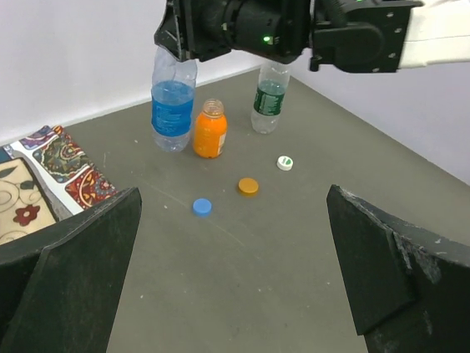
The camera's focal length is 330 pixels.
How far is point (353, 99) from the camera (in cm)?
91.0
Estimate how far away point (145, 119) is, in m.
0.75
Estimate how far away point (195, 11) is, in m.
0.34
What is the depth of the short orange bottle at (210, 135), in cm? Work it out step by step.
Physical span: about 11.9 cm
Edges: (209, 157), (212, 99)
Apparent span = sqrt((212 - 209)^2 + (157 - 99)^2) = 58 px
Depth = focal length * physical span / apparent span = 330 * 11.9 / 58 = 67.7 cm
